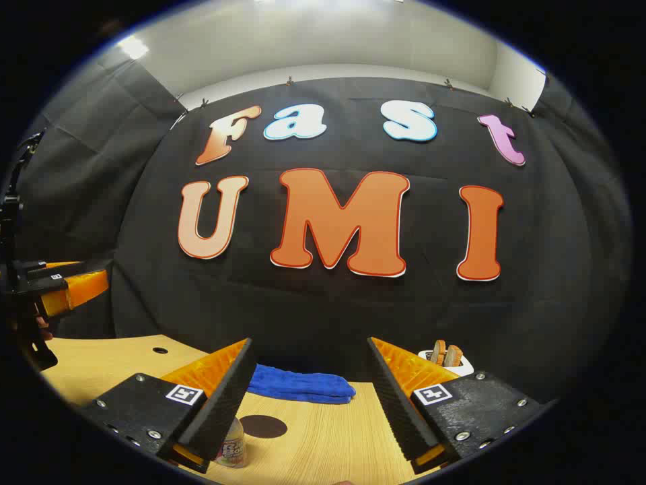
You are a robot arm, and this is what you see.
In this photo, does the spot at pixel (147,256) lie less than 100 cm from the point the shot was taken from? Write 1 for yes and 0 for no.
1

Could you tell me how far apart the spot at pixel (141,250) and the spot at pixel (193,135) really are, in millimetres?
684 mm or so.

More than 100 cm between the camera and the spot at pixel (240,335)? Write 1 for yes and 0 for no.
0

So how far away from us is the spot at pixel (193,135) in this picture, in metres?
Estimated at 0.825 m.

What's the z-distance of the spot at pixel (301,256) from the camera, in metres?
Approximately 0.548 m.

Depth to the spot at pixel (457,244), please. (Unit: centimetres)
Maybe 47.8 cm.

